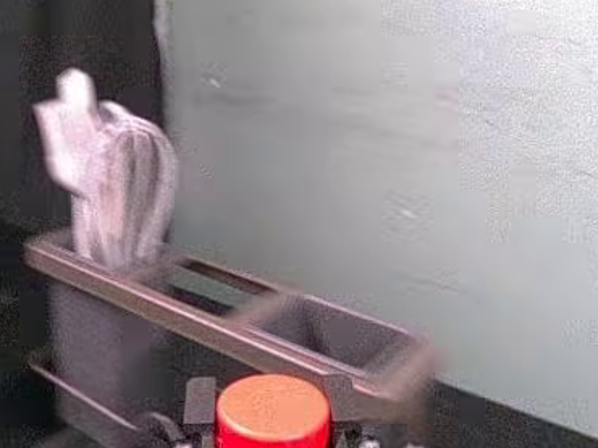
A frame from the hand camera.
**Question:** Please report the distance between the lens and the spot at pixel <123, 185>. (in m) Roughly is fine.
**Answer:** about 0.35 meters

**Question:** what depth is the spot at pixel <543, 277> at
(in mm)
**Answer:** about 797 millimeters

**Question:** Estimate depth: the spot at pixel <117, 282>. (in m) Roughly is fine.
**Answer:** about 0.33 meters

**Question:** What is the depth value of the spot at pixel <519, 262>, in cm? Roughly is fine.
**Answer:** about 81 centimeters

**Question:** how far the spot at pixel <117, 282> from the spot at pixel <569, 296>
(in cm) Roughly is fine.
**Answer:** about 62 centimeters

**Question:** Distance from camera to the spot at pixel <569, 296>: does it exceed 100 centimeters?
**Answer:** no

